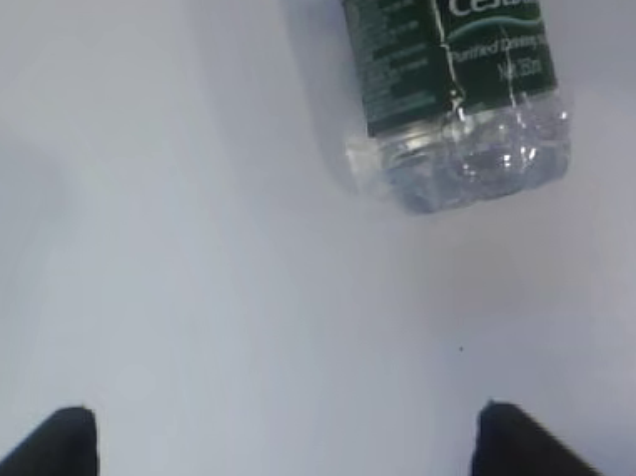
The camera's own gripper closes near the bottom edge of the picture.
What side-to-side motion aligns the claw with the bottle seen at (466, 117)? No need to be exact. Right 6 cm
Determine whether the green label seen at (444, 17) is within 8 cm of the end-effector fingertips. No
Based on the wrist camera, what up or down move of the end effector aligns it with the bottle seen at (466, 117)? No need to be exact. Up 2 cm
Teleop check — nudging the hand 6.1 cm forward, would it still be short of the bottle seen at (466, 117)? Yes
